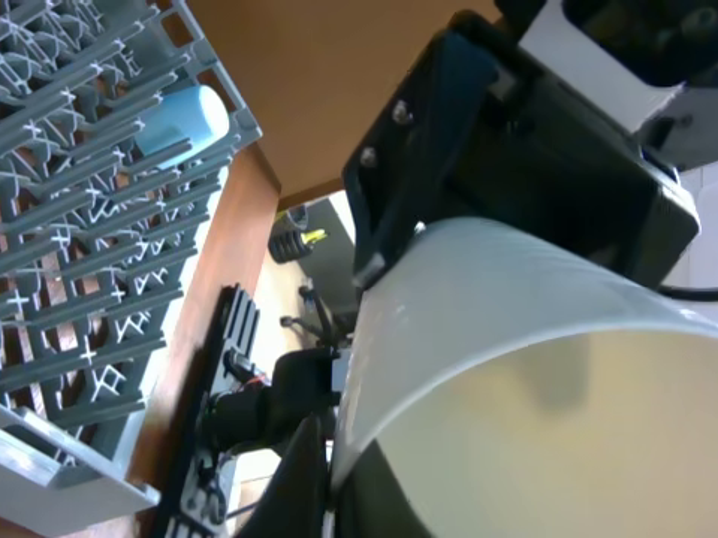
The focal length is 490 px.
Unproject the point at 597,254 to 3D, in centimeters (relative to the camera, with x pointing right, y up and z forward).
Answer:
(8.3, 0.5, 17.2)

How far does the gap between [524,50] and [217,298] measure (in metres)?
0.52

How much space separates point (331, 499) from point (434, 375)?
24mm

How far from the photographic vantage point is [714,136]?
0.22 meters

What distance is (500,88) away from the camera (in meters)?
0.16

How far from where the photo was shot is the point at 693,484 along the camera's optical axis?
0.341 ft

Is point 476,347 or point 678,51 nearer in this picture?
point 476,347

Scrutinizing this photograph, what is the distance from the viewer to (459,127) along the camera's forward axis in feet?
0.45

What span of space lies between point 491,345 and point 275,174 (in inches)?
34.45

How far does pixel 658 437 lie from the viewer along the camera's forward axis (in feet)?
0.35

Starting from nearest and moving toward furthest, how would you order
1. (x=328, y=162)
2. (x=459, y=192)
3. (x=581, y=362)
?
(x=581, y=362) < (x=459, y=192) < (x=328, y=162)

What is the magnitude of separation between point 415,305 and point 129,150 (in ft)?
1.64

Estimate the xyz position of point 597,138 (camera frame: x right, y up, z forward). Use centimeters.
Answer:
(7.6, 4.2, 15.7)

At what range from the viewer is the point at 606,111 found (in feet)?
0.54

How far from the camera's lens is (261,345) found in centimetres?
65.9

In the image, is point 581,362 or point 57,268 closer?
point 581,362

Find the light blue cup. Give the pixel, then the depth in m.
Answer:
[181,123], 0.497 m

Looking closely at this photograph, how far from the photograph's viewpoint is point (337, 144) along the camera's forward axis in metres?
0.86
